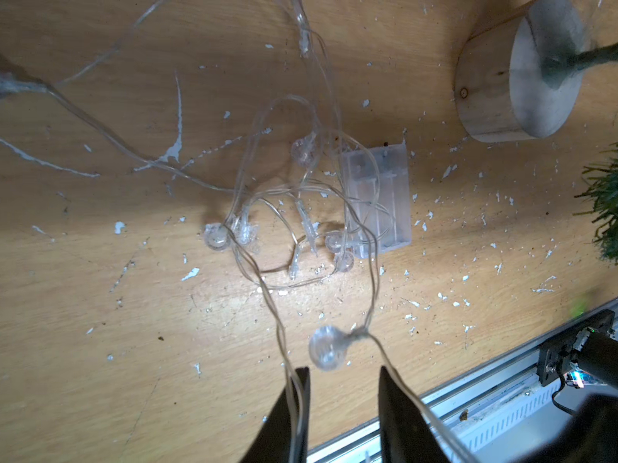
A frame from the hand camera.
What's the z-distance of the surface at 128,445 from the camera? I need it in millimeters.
approx. 192 millimeters
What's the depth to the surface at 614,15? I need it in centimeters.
approx. 26.2 centimeters
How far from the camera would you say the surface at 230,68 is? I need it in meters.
approx. 0.164 meters
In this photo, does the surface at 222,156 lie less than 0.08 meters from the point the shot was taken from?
nope
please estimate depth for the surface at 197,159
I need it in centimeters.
approx. 16.8 centimeters
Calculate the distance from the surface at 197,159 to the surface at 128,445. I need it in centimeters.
approx. 18.8 centimeters
